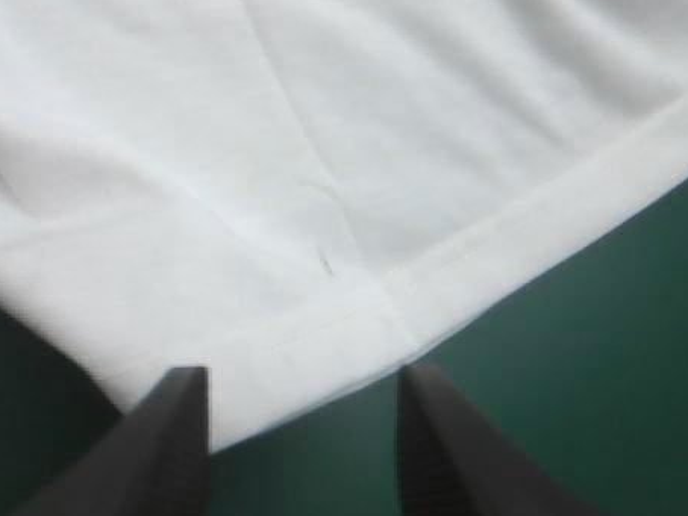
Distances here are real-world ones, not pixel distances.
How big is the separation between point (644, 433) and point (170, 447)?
0.580 feet

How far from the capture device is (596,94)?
22.7cm

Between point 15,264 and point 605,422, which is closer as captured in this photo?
point 15,264

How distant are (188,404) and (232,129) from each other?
110mm

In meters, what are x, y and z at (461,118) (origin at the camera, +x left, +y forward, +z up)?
(-0.033, 0.211, 0.039)

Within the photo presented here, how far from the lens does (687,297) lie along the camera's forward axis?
0.777ft

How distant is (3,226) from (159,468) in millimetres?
95

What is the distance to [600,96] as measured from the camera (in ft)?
0.747

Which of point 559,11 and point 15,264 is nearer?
point 15,264

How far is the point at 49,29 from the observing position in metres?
0.180

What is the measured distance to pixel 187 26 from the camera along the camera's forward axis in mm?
195

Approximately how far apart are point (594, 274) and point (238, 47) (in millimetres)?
123

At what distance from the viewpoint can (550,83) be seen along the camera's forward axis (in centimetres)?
22.3

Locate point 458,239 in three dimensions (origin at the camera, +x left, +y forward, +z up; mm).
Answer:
(-31, 204, 5)

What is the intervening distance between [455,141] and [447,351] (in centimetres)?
5.9

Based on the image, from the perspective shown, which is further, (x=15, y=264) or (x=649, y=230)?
(x=649, y=230)

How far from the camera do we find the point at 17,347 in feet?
0.597

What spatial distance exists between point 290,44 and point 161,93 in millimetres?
39

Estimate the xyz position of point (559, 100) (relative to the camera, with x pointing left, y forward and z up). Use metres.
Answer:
(-0.062, 0.220, 0.046)

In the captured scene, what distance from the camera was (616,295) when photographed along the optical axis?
230mm

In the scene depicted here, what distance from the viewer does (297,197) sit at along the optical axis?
0.197 m
